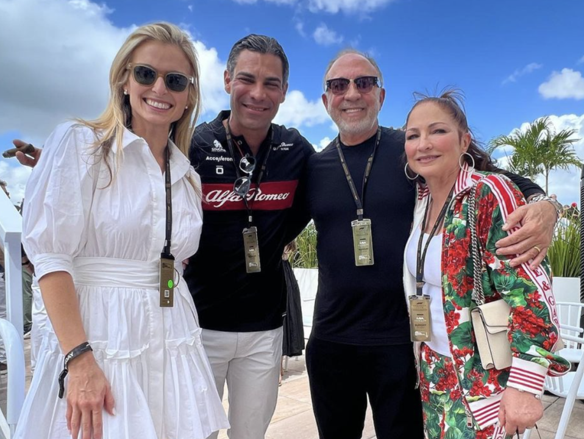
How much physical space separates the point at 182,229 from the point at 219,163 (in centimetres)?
76

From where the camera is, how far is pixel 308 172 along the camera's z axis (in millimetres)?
2381

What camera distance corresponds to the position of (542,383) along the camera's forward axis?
1420 mm

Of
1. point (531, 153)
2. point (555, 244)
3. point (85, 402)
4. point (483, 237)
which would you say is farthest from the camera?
point (531, 153)

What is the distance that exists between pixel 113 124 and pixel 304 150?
3.90ft

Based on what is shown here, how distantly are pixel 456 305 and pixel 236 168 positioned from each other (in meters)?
1.17

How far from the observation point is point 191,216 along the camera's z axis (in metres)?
1.58

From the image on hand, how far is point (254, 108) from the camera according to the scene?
2.23 metres

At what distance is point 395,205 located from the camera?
6.82ft

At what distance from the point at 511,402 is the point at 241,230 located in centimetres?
129

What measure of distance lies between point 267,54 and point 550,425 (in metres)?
3.45

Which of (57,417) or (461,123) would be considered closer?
(57,417)

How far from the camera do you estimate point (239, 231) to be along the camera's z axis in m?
2.17

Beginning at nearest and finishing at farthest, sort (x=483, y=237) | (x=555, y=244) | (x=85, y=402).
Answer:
(x=85, y=402) < (x=483, y=237) < (x=555, y=244)

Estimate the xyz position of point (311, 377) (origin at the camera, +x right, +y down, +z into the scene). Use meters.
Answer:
(0.09, 0.76, 2.22)

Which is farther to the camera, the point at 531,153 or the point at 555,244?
the point at 531,153

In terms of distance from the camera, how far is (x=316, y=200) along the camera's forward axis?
2262 millimetres

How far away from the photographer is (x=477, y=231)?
1.60 metres

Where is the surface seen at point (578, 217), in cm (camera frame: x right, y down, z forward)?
(344, -2, 554)

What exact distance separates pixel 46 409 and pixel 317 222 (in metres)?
1.37

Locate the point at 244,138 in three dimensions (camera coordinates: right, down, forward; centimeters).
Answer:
(-24, -40, 230)

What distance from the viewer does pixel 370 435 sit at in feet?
11.2

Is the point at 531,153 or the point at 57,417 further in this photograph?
the point at 531,153
